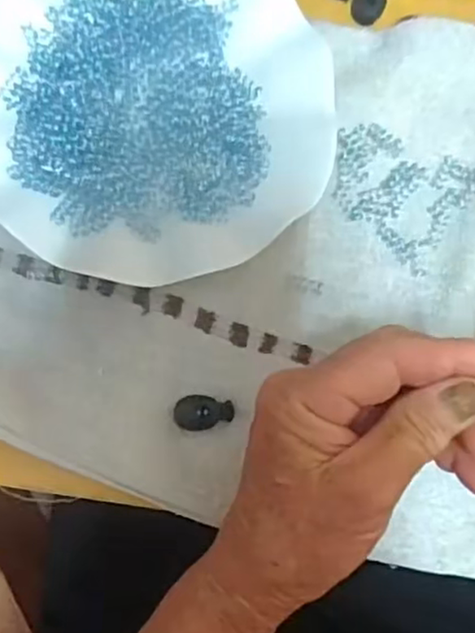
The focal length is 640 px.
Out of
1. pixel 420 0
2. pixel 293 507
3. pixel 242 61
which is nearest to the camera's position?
pixel 293 507

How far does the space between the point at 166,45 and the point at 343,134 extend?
0.103m

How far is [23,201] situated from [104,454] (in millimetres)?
127

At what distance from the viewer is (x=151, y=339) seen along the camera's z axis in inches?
12.43

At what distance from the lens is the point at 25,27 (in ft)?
1.065

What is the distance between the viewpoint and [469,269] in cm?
33.7

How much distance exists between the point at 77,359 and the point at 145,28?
174 millimetres

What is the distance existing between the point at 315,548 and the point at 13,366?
163 mm

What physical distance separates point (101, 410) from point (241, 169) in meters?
0.138

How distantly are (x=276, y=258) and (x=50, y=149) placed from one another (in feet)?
0.410

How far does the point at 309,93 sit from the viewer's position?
0.331 meters

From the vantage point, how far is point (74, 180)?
1.024 feet

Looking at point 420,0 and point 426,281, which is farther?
point 420,0

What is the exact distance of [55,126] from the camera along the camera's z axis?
316 millimetres

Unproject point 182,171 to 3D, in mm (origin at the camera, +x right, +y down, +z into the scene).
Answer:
(-28, -73, 323)

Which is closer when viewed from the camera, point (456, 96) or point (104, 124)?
point (104, 124)

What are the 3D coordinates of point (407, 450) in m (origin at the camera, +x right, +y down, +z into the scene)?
(0.061, 0.049, 0.235)

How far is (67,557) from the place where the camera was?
1.393 feet

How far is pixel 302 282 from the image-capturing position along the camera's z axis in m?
0.332

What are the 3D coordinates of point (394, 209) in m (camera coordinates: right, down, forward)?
(0.081, -0.056, 0.342)

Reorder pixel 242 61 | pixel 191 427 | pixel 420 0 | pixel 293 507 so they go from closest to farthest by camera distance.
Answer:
pixel 293 507 → pixel 191 427 → pixel 242 61 → pixel 420 0

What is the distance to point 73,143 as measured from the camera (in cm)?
31.4

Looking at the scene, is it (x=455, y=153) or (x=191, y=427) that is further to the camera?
(x=455, y=153)
